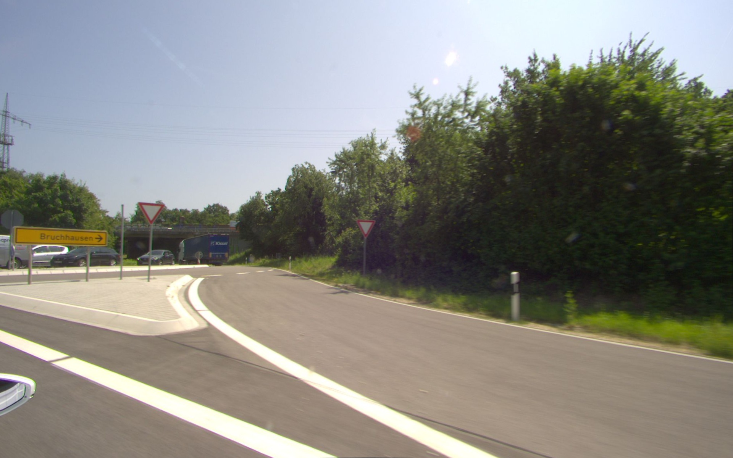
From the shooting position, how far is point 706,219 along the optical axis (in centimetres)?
948

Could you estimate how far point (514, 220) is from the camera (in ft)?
44.2

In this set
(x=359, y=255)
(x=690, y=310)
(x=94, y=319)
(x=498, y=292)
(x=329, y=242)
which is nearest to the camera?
(x=94, y=319)

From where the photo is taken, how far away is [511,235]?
44.4 feet

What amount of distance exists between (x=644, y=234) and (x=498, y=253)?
443 cm

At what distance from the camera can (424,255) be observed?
17.6 meters

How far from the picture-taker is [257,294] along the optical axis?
37.9 feet

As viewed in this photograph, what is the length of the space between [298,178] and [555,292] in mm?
34767

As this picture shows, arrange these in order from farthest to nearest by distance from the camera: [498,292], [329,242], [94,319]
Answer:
[329,242]
[498,292]
[94,319]

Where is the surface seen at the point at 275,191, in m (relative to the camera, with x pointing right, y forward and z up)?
(-16.82, 68.57, 7.77)

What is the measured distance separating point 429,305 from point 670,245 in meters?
6.81

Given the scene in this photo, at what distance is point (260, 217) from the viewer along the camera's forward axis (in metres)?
66.7

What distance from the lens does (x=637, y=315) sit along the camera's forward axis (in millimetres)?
8789

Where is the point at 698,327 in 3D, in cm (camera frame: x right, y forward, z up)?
(613, 692, -162)

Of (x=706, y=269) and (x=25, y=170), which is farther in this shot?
(x=25, y=170)

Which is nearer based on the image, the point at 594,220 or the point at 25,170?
the point at 594,220

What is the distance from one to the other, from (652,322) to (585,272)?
4.66 m

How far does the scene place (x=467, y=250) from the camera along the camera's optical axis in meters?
16.2

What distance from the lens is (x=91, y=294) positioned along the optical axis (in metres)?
9.31

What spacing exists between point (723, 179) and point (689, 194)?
1.75m

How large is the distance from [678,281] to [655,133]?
389 centimetres

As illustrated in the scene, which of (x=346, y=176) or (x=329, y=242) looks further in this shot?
(x=329, y=242)

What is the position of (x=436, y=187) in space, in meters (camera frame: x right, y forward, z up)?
(3.07, 16.57, 2.06)
